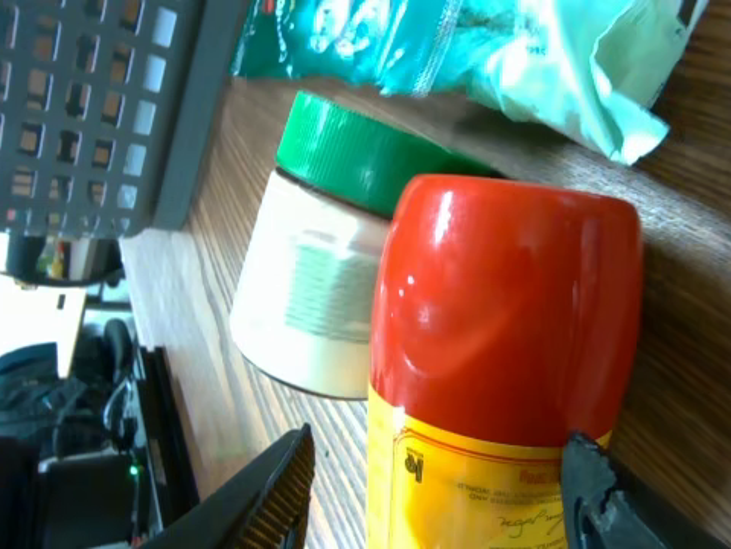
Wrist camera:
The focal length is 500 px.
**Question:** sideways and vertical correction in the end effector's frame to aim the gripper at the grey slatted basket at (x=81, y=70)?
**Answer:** 26.2 centimetres to the left, 5.7 centimetres up

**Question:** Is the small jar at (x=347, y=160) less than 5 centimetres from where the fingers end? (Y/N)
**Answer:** N

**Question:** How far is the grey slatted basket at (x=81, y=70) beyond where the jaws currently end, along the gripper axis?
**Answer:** 31.2 centimetres

